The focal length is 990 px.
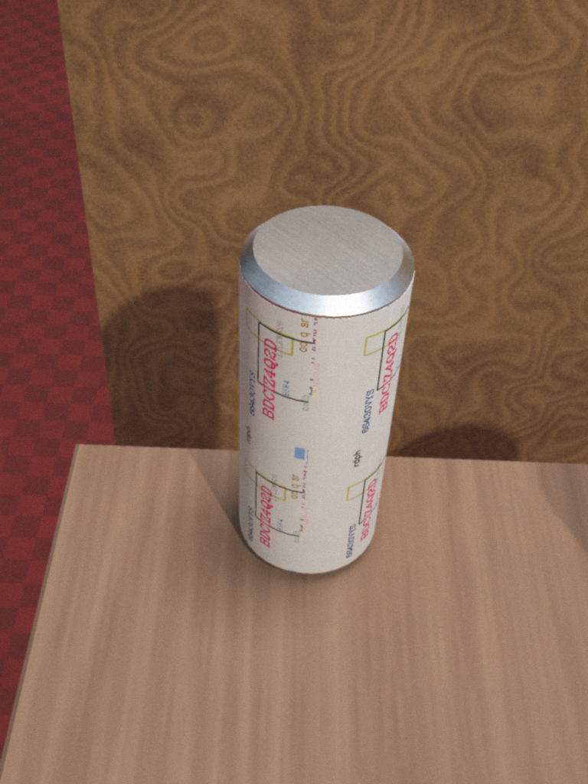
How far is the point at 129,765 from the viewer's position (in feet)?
1.042

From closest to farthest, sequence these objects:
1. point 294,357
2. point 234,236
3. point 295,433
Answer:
point 294,357 < point 295,433 < point 234,236

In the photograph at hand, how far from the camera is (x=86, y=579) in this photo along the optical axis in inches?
14.45

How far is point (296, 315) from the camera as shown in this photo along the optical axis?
281 mm

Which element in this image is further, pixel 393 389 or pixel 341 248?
pixel 393 389

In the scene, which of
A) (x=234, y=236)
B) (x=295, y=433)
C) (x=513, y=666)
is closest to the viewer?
(x=295, y=433)

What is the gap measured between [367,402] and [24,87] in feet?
5.948

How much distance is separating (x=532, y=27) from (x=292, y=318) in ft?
0.648

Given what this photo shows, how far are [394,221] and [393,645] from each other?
206 millimetres

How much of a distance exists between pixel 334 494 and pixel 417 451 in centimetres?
25.1

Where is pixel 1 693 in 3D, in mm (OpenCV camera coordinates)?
(-304, 312, 1024)

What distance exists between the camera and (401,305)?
0.291m

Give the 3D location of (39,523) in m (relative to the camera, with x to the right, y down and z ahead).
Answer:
(-0.305, 0.157, 1.181)

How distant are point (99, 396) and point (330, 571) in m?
1.008

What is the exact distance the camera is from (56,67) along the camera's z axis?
1.993 metres

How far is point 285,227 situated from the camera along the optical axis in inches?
11.90

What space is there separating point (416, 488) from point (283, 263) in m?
0.149

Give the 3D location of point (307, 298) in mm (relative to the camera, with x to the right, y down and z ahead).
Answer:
(4, -26, 280)

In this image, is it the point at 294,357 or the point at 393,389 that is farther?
the point at 393,389

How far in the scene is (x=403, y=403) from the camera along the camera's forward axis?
55.2cm

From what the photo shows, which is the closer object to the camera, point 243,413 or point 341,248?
point 341,248

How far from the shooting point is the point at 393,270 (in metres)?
0.289

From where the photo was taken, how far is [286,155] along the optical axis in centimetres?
44.3
